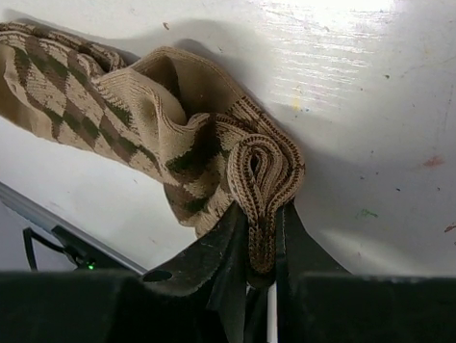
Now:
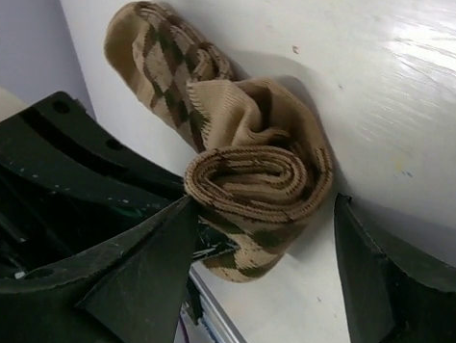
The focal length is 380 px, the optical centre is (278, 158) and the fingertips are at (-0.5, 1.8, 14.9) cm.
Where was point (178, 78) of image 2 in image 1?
[71, 94]
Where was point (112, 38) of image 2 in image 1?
out of view
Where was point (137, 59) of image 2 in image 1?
[16, 91]
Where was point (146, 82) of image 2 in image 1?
[38, 113]
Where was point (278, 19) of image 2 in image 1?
[138, 0]
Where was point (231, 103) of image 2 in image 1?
[136, 96]
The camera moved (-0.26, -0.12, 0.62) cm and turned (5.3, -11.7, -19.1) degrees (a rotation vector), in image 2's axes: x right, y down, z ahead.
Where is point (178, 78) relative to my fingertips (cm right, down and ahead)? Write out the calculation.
Match in image 1: (71, 94)
Lens distortion: small
With the camera's turn undone = (71, 94) rotated by (-5.3, 11.7, 19.1) degrees = (187, 87)
Parallax in x = 187 − 178 = 9 px, too small to triangulate
Depth ≈ 19.8 cm
Right of the camera = (x − centre x) × depth / focal length = (178 − 278) × 19.8 / 380 = -5.2 cm
Down from the camera = (y − centre y) × depth / focal length = (78 − 158) × 19.8 / 380 = -4.2 cm
From the fingertips = (right, down, depth) − fingertips = (-5.2, -4.2, 19.8) − (-0.5, 1.8, 14.9) = (-4.7, -6.0, 4.9) cm
Between the fingers? no
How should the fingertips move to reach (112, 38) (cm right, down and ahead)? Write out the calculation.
Match in image 1: out of view, so can't triangulate
Depth ≈ 22.4 cm
Right of the camera ≈ -9.9 cm
Down from the camera ≈ -7.2 cm
From the fingertips = (right, down, depth) − fingertips = (-9.9, -7.2, 22.4) − (-0.5, 1.8, 14.9) = (-9.4, -9.0, 7.5) cm
Between the fingers? no
